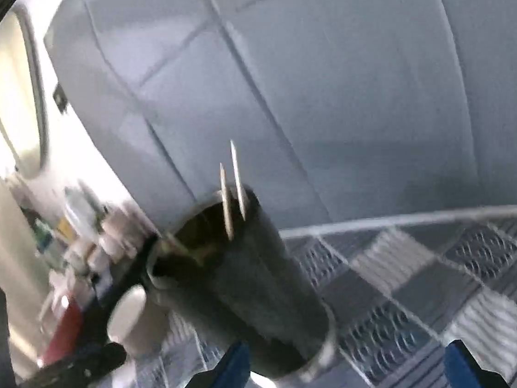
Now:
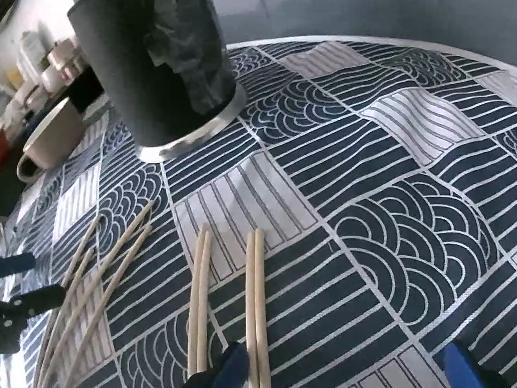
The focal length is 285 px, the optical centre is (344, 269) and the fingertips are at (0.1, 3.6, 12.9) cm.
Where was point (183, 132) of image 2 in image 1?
[297, 372]
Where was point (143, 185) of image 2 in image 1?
out of view
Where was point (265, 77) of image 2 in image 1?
[347, 294]
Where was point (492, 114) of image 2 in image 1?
out of view
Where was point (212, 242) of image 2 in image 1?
out of view
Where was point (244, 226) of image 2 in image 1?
out of view
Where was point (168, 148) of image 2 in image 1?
[283, 379]
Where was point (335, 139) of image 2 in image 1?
[430, 375]
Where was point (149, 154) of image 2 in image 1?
[264, 381]
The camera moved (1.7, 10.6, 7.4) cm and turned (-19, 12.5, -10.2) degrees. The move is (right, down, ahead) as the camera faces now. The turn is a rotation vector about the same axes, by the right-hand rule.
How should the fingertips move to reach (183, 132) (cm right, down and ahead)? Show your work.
Same point in image 1: (297, 372)
Lens distortion: too large to triangulate
Estimated depth ≈ 17.8 cm
Right of the camera ≈ -12.7 cm
Down from the camera ≈ -10.8 cm
From the fingertips = (right, down, depth) − fingertips = (-12.7, -10.8, 17.8) − (0.1, 3.6, 12.9) = (-12.8, -14.4, 4.9) cm
Between the fingers? no
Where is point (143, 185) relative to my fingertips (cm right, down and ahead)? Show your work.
Same point in image 1: out of view, so can't triangulate
Estimated depth ≈ 17.6 cm
Right of the camera ≈ -15.9 cm
Down from the camera ≈ -6.7 cm
From the fingertips = (right, down, depth) − fingertips = (-15.9, -6.7, 17.6) − (0.1, 3.6, 12.9) = (-16.0, -10.3, 4.7) cm
Between the fingers? no
